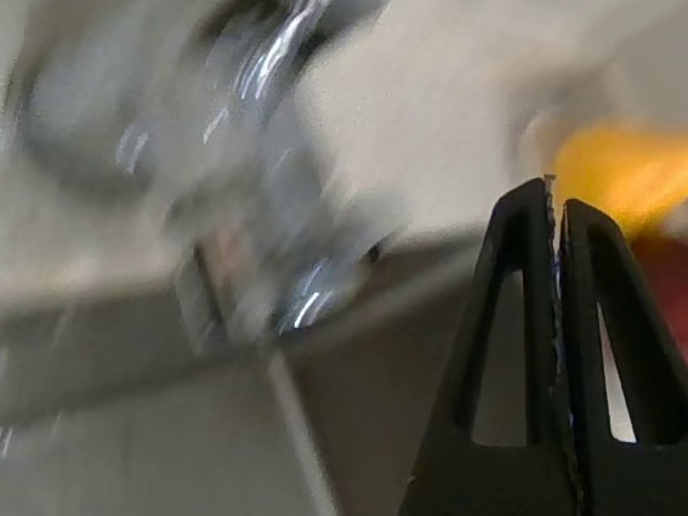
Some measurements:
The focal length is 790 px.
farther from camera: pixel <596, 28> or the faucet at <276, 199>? pixel <596, 28>
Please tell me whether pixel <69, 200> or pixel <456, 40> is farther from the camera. pixel <456, 40>
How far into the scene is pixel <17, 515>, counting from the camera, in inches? roughly 16.0 in
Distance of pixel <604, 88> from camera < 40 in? yep
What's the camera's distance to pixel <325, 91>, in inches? roughly 13.4 in
